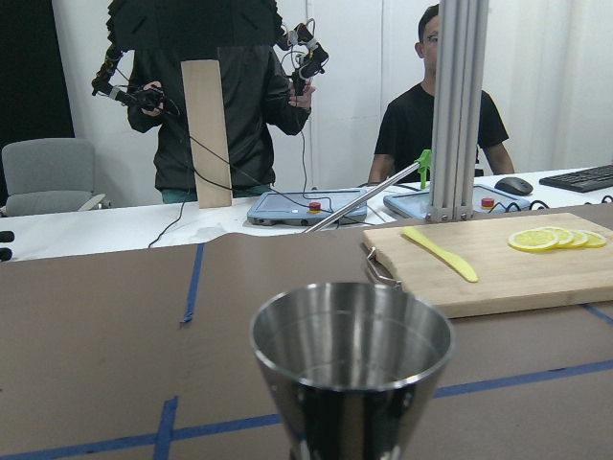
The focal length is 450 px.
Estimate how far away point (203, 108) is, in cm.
119.7
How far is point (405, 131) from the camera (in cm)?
184.2
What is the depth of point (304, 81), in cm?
128.3
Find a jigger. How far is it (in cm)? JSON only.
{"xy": [351, 355], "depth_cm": 16.2}
